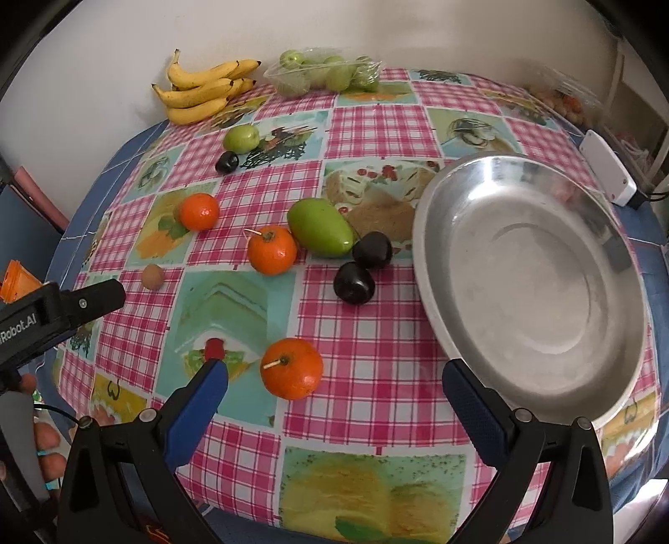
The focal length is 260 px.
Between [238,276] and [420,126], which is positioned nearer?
[238,276]

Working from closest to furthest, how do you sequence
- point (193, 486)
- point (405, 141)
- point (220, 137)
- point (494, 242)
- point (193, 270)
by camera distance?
point (193, 486), point (494, 242), point (193, 270), point (405, 141), point (220, 137)

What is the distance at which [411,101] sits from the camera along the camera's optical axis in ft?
0.909

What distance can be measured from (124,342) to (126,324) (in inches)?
0.77

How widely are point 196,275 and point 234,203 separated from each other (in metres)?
0.086

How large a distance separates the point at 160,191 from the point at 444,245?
37.0cm

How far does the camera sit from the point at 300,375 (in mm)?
134

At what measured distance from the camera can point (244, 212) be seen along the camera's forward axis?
23.5cm

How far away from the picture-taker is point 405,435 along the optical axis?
0.133 meters

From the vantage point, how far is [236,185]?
0.841ft

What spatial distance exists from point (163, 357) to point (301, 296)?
13.5cm

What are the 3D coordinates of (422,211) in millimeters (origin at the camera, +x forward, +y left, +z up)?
(160, -60, 51)

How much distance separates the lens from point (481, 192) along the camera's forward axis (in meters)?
0.189

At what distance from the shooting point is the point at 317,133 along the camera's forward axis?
0.274 m

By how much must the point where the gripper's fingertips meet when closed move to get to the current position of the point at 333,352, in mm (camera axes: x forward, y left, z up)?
(35, 1, -6)

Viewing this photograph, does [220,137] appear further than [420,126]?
Yes

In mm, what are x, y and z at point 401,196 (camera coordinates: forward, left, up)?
(209, -59, 79)

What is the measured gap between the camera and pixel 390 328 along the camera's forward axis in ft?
0.540

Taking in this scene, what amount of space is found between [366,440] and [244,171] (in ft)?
0.956

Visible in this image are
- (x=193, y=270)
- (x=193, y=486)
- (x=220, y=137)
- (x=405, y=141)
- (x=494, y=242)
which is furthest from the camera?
(x=220, y=137)

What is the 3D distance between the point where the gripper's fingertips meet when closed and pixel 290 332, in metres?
0.055

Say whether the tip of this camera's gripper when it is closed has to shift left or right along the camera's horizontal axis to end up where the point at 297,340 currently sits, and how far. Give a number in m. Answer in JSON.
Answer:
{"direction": "left", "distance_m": 0.022}

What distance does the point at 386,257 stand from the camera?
16.9 centimetres

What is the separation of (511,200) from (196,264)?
30.3 centimetres

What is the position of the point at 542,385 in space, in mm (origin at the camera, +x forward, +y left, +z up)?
(125, -146, -68)

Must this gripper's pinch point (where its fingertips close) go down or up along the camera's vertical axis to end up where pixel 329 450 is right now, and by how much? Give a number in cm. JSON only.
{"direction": "down", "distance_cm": 6.4}

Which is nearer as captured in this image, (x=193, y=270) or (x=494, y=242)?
(x=494, y=242)
